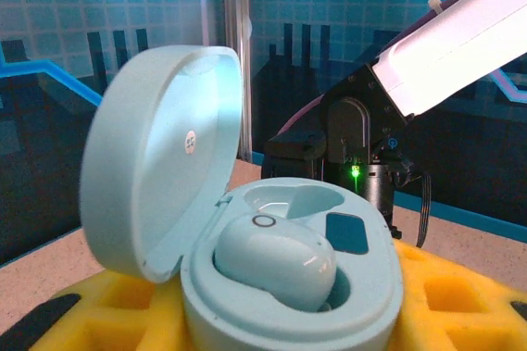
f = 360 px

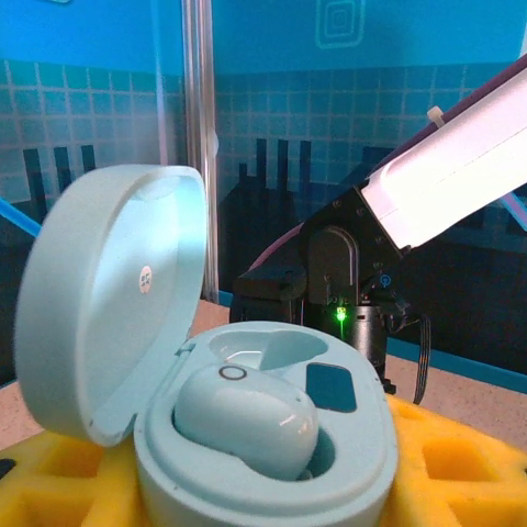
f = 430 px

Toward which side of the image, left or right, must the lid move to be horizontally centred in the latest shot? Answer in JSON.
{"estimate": "right"}
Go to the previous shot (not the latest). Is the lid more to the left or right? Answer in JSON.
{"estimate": "left"}
